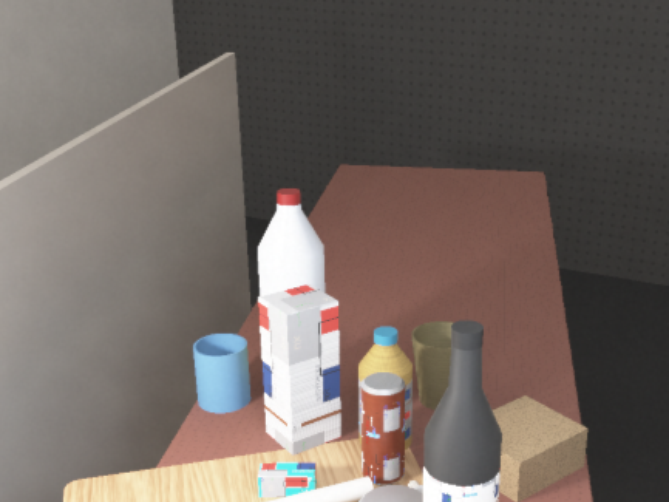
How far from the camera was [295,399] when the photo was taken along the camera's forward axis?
3.846 ft

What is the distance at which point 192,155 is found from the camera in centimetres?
215.3

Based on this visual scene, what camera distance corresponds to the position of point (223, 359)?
127.6 cm

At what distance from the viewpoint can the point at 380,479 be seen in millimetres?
1121

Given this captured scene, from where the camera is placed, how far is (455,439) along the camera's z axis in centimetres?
85.9

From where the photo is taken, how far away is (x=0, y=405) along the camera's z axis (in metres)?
1.353

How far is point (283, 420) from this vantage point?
3.931 ft

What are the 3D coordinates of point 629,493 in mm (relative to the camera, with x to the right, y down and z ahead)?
(770, 634, 2337)

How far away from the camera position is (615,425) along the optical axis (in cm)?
264.9

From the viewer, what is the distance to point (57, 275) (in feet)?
4.973
